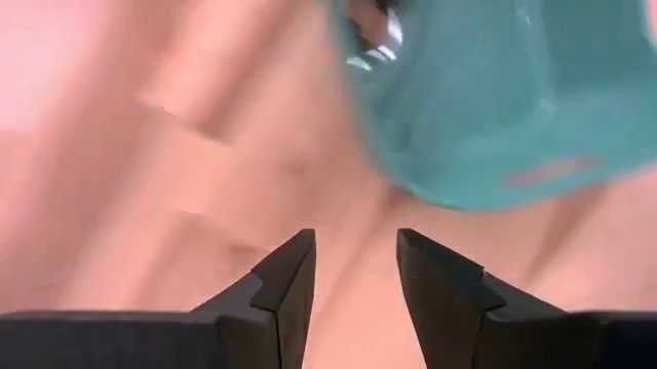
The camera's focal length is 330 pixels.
the spot at pixel (590, 342) distance from lens = 0.038 meters.
camera depth of the spot at pixel (189, 158) = 0.180 meters.
distance between the spot at pixel (240, 185) and the spot at pixel (480, 193) = 0.142 meters.
camera-to-spot at pixel (240, 185) distance = 0.184 meters.
the spot at pixel (480, 193) observed depth = 0.201 meters.
distance between the spot at pixel (524, 166) and the spot at pixel (189, 158) = 0.197 meters.
